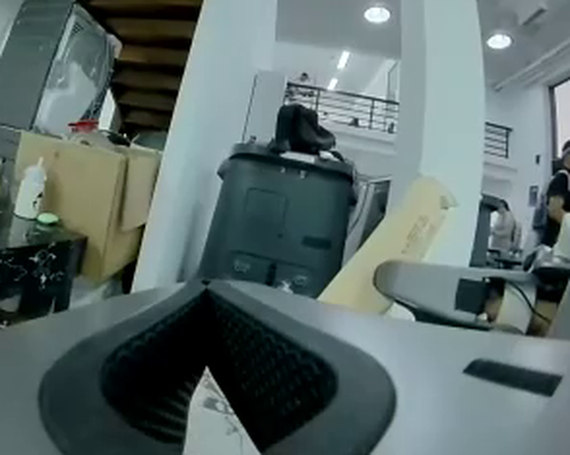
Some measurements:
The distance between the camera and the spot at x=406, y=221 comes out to 25.0 centimeters.
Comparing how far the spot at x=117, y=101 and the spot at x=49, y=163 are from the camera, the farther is the spot at x=117, y=101.
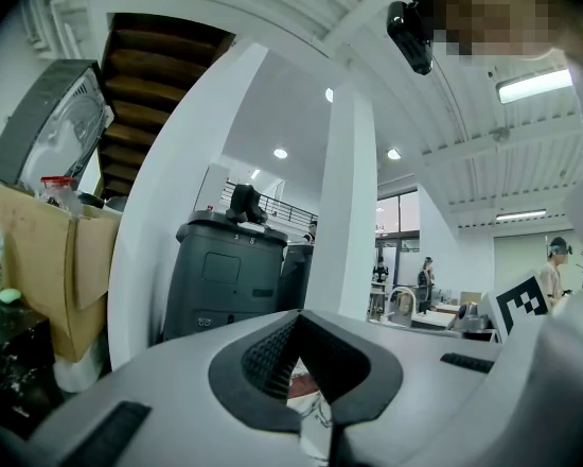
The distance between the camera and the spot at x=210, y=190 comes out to 182.9 centimeters.
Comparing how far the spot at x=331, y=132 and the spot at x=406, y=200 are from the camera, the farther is the spot at x=406, y=200.
